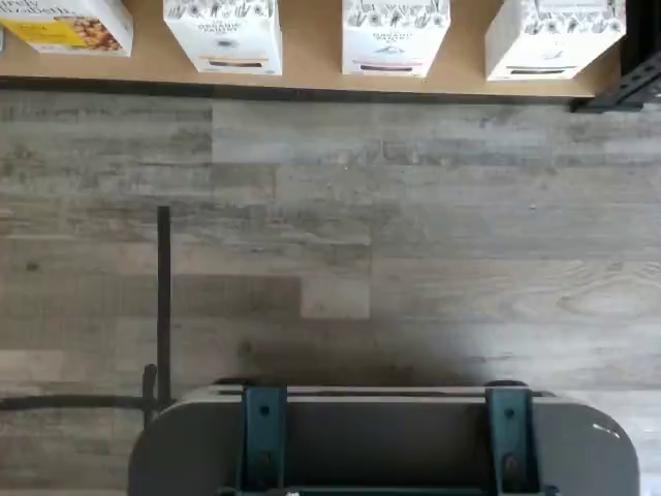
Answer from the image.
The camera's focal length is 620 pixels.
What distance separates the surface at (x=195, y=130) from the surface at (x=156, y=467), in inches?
Approximately 20.9 in
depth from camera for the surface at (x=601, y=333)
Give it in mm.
Approximately 947 mm
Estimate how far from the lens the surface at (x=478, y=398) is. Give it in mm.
Approximately 628 mm
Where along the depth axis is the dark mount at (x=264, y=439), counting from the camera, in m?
Approximately 0.592 m
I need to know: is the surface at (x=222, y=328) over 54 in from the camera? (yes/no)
No
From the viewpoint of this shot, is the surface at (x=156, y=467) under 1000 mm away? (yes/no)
Yes
